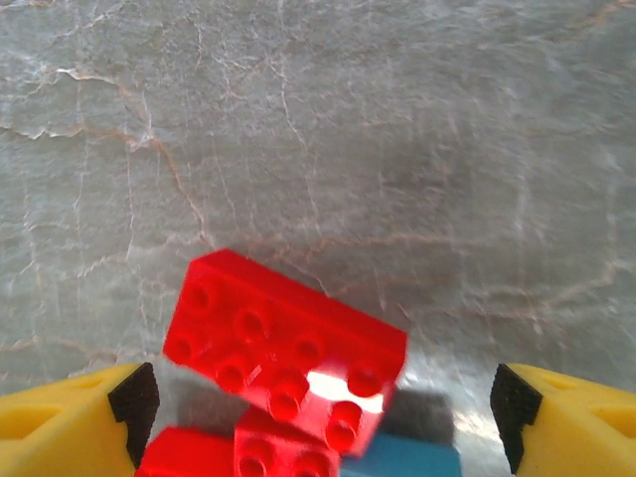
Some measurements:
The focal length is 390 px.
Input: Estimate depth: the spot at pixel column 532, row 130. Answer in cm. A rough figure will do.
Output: 10 cm
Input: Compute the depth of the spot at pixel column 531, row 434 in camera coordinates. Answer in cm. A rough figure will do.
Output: 8 cm
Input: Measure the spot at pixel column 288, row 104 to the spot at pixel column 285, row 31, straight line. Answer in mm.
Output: 21 mm
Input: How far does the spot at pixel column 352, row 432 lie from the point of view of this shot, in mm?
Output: 101 mm
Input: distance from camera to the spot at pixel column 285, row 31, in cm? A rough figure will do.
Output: 11 cm
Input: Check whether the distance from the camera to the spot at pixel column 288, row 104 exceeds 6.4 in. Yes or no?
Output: no
